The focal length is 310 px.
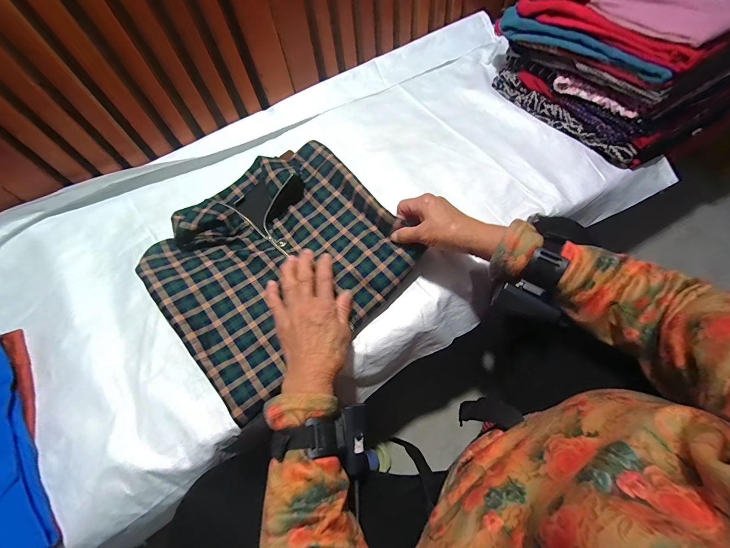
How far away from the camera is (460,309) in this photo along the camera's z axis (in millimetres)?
481

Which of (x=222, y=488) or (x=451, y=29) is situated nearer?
(x=222, y=488)

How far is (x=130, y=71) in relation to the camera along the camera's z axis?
0.453 metres

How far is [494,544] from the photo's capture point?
0.208m

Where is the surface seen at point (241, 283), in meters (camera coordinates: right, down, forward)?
(-0.178, 0.014, 0.447)

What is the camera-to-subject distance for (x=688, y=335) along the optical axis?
25.5 cm

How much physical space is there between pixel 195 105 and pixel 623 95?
692 millimetres

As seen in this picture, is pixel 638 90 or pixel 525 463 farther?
pixel 638 90

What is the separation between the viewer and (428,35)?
0.656 m

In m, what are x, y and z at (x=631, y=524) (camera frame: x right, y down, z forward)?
(0.128, 0.120, 0.149)

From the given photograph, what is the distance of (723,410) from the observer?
0.695 ft

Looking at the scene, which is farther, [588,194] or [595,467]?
[588,194]

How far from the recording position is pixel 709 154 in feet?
3.046

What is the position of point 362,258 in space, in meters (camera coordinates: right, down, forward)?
(-0.003, -0.023, 0.446)

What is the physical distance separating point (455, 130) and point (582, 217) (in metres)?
0.277

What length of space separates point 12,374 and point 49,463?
135 mm

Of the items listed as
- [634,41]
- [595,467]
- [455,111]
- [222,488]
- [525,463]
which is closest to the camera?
[595,467]

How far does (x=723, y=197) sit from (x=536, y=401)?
0.947 metres

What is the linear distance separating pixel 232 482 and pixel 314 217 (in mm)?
378

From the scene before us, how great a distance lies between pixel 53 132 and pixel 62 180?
79 mm

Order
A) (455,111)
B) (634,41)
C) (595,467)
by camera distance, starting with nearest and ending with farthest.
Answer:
(595,467), (634,41), (455,111)

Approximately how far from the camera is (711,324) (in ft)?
0.797

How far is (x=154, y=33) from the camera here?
441 mm
